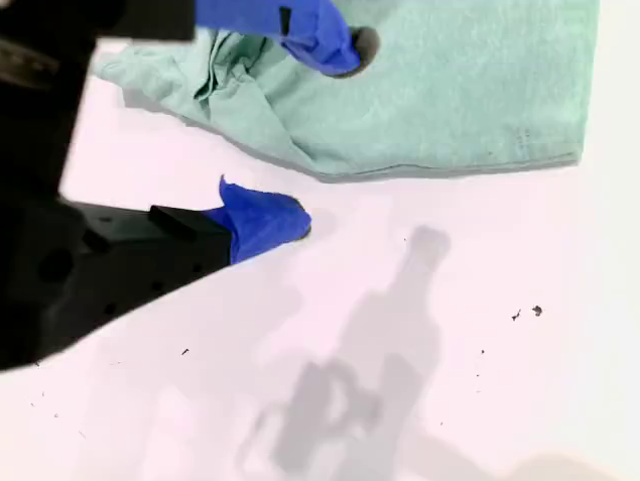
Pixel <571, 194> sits 0.135 meters from the camera.
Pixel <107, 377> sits 0.262 meters from the camera.
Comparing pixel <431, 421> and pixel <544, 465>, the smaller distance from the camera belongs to pixel <544, 465>.
